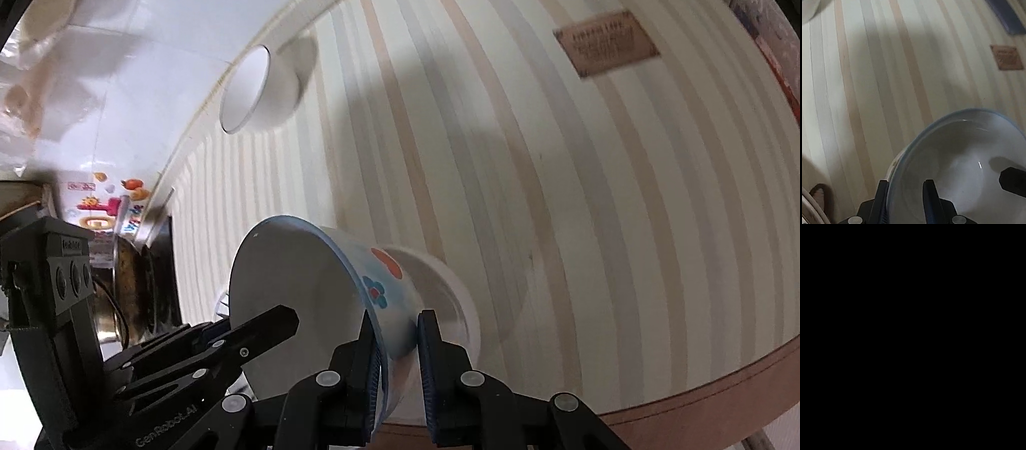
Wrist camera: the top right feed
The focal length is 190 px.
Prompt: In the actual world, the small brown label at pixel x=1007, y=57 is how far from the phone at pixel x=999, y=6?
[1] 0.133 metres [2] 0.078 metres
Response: 1

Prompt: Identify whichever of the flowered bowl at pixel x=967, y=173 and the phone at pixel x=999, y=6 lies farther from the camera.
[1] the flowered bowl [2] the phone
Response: 2

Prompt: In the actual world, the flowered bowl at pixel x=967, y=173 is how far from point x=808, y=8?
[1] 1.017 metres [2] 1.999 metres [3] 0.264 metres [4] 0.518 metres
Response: 3

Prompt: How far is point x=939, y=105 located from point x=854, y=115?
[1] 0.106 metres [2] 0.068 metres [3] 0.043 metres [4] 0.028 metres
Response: 1

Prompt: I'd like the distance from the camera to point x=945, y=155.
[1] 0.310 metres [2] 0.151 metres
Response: 2

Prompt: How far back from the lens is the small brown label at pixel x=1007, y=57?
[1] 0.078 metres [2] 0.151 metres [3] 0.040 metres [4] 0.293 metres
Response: 4

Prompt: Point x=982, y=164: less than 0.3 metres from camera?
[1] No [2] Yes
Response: 2

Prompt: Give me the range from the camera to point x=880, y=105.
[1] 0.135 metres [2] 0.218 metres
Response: 2

